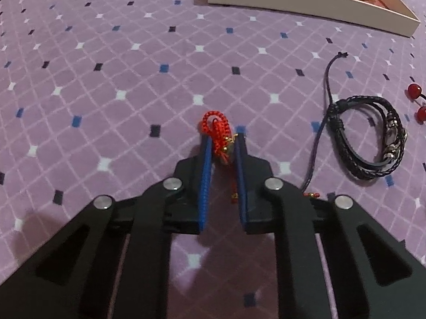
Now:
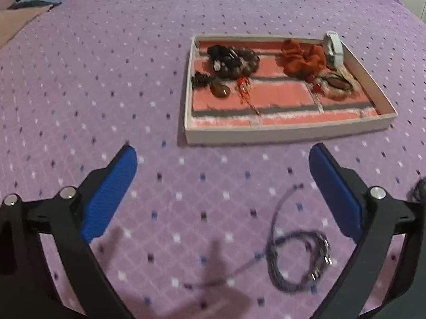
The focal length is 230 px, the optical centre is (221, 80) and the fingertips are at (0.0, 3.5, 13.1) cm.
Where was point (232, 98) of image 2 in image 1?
out of view
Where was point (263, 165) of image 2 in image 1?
[299, 29]
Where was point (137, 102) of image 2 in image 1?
out of view
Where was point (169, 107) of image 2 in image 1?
out of view
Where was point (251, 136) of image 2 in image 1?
out of view
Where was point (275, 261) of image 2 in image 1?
[342, 131]
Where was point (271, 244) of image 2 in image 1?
[331, 109]
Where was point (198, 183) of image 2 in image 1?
[224, 36]
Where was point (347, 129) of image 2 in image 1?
[377, 17]
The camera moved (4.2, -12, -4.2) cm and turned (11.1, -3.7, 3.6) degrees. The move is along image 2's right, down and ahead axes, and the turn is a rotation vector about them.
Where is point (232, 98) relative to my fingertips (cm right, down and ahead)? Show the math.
Same point in image 1: out of view, so can't triangulate
Depth: about 36.2 cm
Right of the camera = (x - centre x) * depth / focal length = (232 - 221) * 36.2 / 230 = 1.7 cm
Down from the camera = (y - centre y) * depth / focal length = (98 - 80) * 36.2 / 230 = 2.8 cm
Offset = (right, down, depth) - fingertips = (1.7, 2.8, 36.2) - (0.0, 3.5, 13.1) = (1.7, -0.7, 23.1) cm
Would the fingertips close on that exact spot? no
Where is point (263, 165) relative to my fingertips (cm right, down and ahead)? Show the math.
Same point in image 1: (299, 29)
Lens distortion: too large to triangulate
Depth: about 26.8 cm
Right of the camera: about 5.3 cm
Down from the camera: about 10.5 cm
Offset = (right, down, depth) - fingertips = (5.3, 10.5, 26.8) - (0.0, 3.5, 13.1) = (5.3, 7.0, 13.7) cm
Would the fingertips close on that exact spot? no
